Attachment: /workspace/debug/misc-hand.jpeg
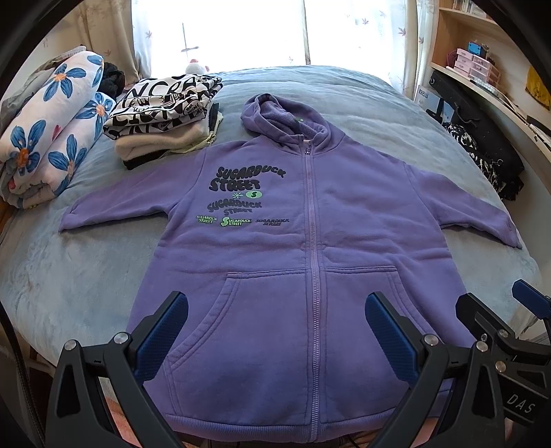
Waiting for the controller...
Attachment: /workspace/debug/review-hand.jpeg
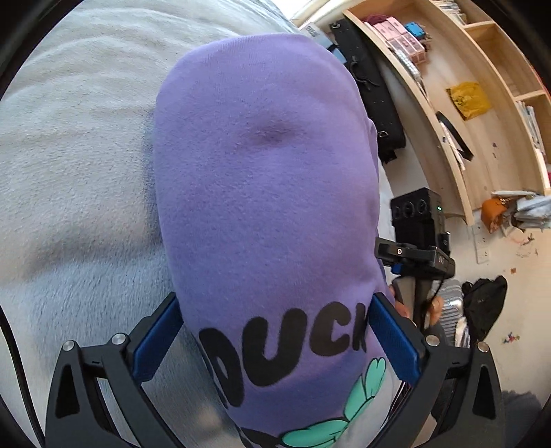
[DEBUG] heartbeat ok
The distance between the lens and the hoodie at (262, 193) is 7.5 cm.
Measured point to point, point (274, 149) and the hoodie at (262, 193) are 2.0 cm apart.
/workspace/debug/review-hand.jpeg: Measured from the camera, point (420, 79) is 56.2 cm away.
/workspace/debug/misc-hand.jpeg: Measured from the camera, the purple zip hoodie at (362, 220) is 32.3 cm away.
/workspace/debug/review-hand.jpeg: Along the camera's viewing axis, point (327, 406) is 6.9 cm out.
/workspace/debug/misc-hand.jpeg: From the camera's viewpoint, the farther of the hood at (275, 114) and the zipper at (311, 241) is the hood.
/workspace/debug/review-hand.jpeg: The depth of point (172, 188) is 8.0 cm.
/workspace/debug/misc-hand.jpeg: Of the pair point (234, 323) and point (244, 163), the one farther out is point (244, 163).
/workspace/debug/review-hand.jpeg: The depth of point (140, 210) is 10.0 cm.
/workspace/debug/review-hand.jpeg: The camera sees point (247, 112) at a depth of 7.8 cm.
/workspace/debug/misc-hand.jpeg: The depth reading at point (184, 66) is 98.2 cm.
